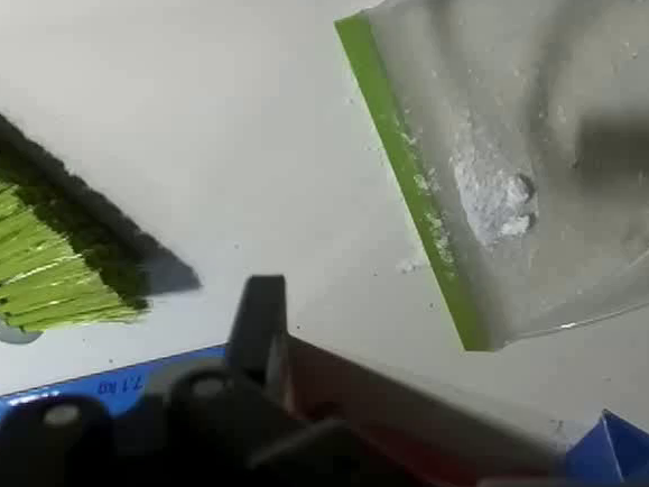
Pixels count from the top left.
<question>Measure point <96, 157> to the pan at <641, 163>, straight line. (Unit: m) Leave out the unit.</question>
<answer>0.254</answer>
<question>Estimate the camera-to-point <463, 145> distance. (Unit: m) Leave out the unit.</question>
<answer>0.373</answer>
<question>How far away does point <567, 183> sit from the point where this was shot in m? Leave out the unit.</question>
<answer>0.394</answer>
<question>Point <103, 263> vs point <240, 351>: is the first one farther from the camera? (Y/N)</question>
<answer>Y</answer>
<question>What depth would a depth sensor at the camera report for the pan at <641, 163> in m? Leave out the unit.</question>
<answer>0.392</answer>
